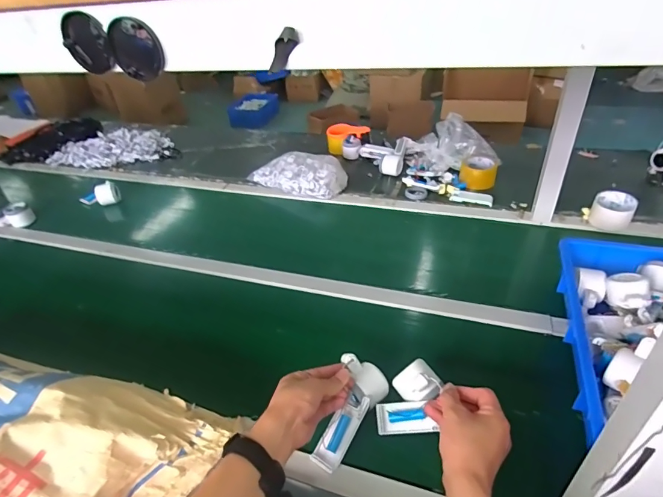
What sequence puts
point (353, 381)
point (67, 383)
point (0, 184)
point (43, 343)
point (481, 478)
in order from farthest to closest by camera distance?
1. point (0, 184)
2. point (43, 343)
3. point (353, 381)
4. point (67, 383)
5. point (481, 478)

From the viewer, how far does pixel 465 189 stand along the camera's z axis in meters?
1.12

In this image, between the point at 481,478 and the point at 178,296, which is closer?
the point at 481,478

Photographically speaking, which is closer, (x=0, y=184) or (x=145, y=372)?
(x=145, y=372)

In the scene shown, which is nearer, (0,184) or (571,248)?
(571,248)

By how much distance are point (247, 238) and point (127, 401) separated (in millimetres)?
937

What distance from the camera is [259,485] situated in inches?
16.13

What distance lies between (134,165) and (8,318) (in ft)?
2.51

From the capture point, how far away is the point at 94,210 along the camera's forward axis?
4.303ft

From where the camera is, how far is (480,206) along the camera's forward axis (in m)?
1.05

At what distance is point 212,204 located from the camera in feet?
4.51

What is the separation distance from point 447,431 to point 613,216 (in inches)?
29.78

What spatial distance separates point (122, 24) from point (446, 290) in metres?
0.85

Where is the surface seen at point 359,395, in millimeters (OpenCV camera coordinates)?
(41, 205, 564)

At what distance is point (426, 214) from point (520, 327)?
0.35 meters

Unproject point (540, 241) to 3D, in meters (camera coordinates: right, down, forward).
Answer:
(0.533, -0.018, 1.016)

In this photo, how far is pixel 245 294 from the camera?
55.96 inches

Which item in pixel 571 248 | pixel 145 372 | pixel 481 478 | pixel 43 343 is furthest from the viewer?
pixel 145 372

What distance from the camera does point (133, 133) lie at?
1699 mm

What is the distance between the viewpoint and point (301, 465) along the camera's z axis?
542mm

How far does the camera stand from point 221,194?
131.5cm

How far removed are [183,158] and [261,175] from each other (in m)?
0.47

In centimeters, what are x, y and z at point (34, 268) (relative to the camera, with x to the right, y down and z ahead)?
(-69.1, 4.7, 95.1)
